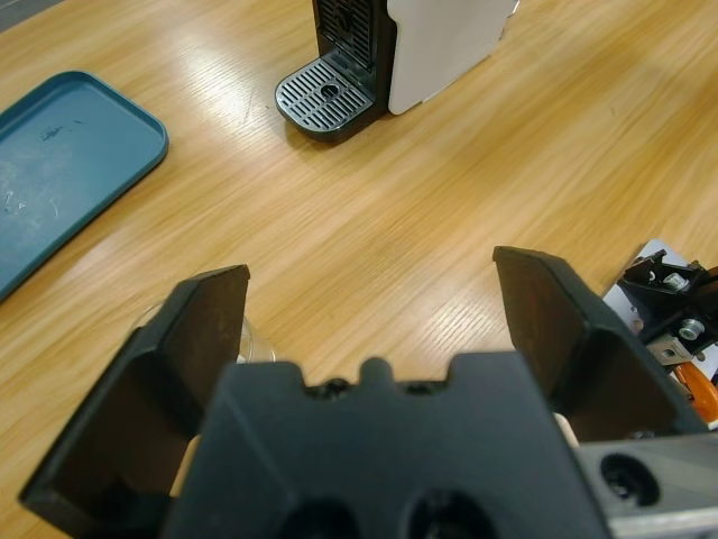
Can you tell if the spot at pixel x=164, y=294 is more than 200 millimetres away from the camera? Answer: Yep.
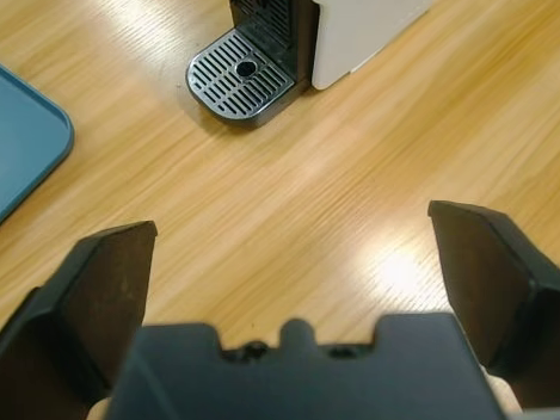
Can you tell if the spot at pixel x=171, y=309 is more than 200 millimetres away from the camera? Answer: Yep.
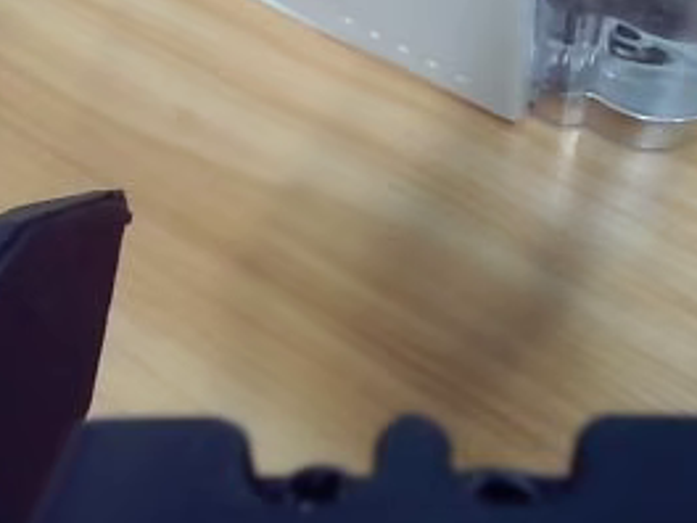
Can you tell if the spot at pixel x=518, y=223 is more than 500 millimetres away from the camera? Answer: Nope.
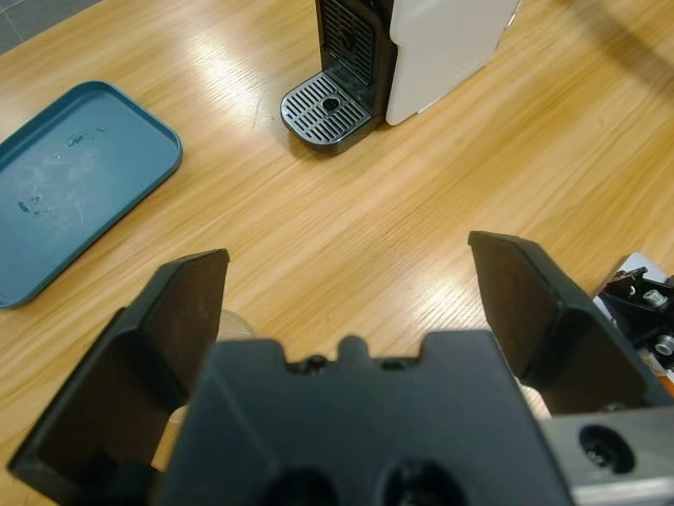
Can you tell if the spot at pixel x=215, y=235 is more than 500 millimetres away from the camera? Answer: Nope.
